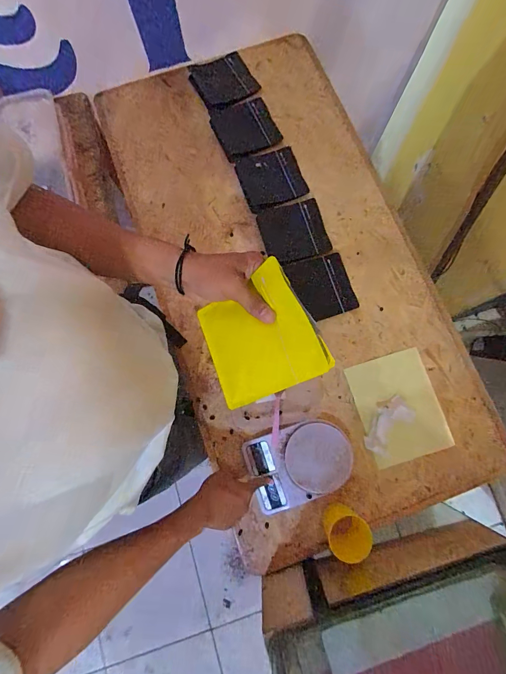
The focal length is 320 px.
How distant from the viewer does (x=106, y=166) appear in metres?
0.781

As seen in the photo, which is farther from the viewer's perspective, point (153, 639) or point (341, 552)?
point (153, 639)

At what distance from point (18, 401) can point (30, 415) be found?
0.50 inches

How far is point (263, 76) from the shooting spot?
823mm

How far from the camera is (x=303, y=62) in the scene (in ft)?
2.663

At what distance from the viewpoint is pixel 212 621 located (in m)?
1.233

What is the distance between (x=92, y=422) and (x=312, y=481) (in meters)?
0.452

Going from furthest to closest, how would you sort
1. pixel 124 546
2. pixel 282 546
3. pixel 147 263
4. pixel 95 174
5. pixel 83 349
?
pixel 95 174 > pixel 282 546 > pixel 124 546 > pixel 147 263 > pixel 83 349

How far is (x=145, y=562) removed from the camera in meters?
0.418

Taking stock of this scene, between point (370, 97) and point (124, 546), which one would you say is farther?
point (370, 97)

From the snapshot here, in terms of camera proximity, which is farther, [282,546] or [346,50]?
[346,50]

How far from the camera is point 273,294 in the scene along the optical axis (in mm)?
347

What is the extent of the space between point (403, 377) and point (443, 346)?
0.380 feet

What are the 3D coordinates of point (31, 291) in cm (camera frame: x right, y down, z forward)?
(-15.9, -3.3, 23.6)

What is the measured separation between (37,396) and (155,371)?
141 millimetres

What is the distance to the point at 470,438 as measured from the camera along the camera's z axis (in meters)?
0.639

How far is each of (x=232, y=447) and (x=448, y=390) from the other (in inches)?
18.33

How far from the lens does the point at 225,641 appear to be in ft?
4.051

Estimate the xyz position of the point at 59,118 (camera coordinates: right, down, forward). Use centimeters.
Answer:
(-43.7, -49.4, 73.8)

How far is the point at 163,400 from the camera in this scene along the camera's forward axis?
0.375 m

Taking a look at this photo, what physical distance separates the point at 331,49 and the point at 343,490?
1.394 meters

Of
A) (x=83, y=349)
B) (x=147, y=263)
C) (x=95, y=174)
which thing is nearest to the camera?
(x=83, y=349)

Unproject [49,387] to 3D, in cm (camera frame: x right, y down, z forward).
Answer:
(-15.0, 3.8, 24.1)
